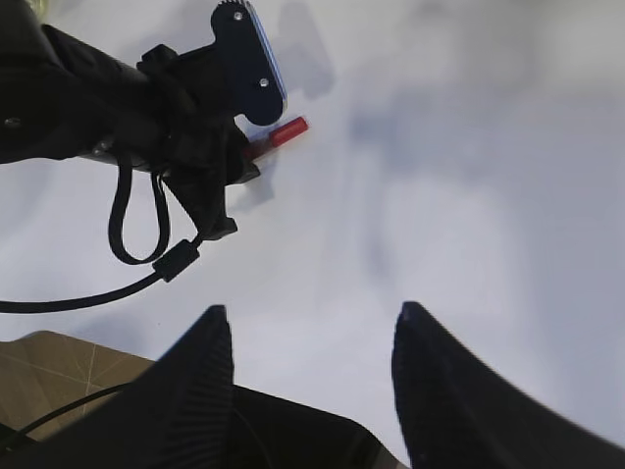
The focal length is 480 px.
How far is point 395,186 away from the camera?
15.04 inches

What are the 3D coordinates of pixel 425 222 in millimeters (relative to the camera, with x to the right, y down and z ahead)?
(88, -10, 375)

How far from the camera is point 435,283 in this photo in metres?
0.373

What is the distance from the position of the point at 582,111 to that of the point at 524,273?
0.402 ft

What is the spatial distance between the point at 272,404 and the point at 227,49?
0.463 m

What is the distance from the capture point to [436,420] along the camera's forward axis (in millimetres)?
88

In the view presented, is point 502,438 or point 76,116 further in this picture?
point 76,116

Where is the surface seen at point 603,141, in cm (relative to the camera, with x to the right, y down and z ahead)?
(20.5, -6.5, 33.9)

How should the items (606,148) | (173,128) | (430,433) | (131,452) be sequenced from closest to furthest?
(131,452) → (430,433) → (173,128) → (606,148)

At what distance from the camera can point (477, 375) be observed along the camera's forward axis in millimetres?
85

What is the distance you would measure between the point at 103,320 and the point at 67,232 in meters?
0.095

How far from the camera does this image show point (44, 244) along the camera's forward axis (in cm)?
48.5

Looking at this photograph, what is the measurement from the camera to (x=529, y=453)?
0.063 m

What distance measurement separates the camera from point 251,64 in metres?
0.263

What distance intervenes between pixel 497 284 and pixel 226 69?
0.802 ft

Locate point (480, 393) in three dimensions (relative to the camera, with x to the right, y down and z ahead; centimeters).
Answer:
(2.7, 2.6, 7.9)

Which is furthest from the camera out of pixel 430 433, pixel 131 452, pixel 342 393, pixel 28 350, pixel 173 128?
pixel 28 350

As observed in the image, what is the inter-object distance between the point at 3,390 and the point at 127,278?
1293 millimetres

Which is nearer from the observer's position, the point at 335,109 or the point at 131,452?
the point at 131,452

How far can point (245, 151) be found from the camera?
0.409m

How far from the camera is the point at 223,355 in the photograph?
4.26 inches

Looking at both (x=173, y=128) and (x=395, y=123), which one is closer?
(x=173, y=128)

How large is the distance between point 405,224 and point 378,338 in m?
0.094
